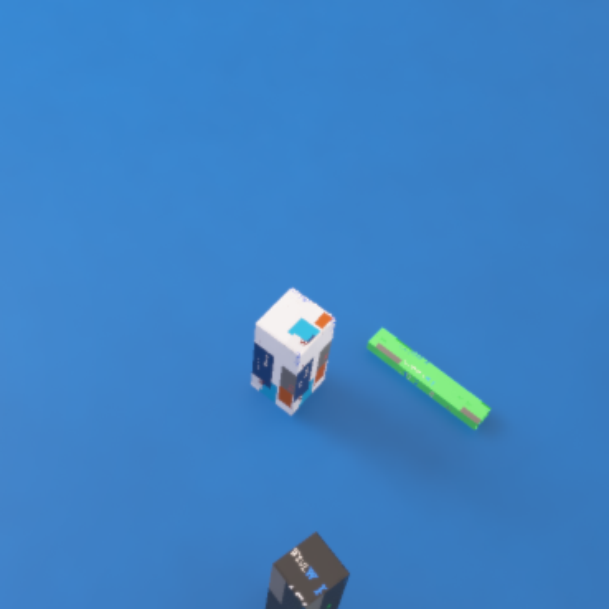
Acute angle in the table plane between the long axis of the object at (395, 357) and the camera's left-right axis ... 41 deg
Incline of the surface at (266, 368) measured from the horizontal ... 90 deg
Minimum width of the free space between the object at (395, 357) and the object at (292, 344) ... 1.2 in
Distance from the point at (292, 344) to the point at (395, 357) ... 3.1 in
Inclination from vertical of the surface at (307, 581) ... 90 deg
